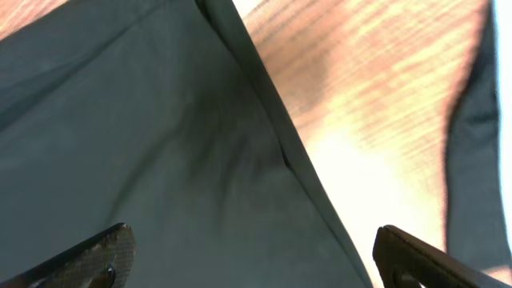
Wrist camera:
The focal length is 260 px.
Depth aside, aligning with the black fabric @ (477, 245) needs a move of 0.222 metres to the right and 0.128 metres down.
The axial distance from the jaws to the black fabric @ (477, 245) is 0.121 metres.
